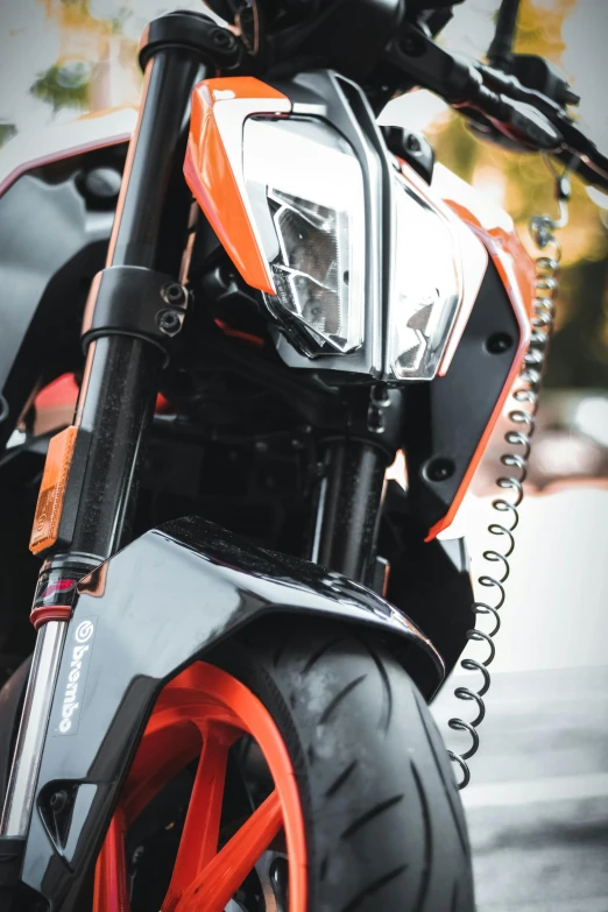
How far are the black fork tube at (126, 355) and the black fairing panel at (460, 403) from each other? Report lengths in millimetres. A rough figure will do. Format: JSON
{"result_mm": 310}

Between the headlight housing at (331, 227) and the black fairing panel at (460, 403), what's closest to the camera? Format: JSON
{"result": "headlight housing"}

Judge whether the black fork tube at (126, 355) lies more than 2200 millimeters away from the camera. Format: JSON
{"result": false}

How far back from the lens is the coiled cable at (513, 478)? Report lengths in millimetres. A rough figure will do. Format: JSON
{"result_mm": 1319}

the depth at point (219, 570)? Report lengths in millimetres. A rough figure will do. Format: JSON
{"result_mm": 915}

Which one is less deep in the scene, the headlight lens at (309, 230) or the orange fairing panel at (514, 284)? Format: JSON
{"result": "headlight lens"}

Guess how far point (552, 148) is from the lens. Report lengths in millimetres. A rough figure will do. Format: JSON
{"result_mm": 1395}

Give me the depth of point (254, 32). Report lengths in millimetres. A rough figure will do. Format: JSON
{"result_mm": 1202}

